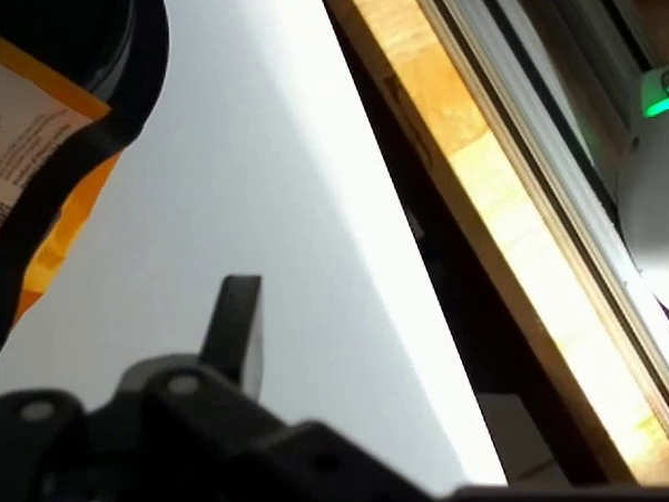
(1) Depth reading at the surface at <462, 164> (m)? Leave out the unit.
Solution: 0.489
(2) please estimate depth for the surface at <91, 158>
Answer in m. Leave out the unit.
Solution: 0.317
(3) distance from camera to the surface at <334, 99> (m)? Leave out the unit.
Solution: 0.469
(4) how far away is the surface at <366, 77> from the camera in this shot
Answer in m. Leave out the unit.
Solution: 0.512
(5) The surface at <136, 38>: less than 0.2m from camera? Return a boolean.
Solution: False
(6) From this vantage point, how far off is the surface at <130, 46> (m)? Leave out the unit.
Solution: 0.423
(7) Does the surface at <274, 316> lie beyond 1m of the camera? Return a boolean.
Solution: False
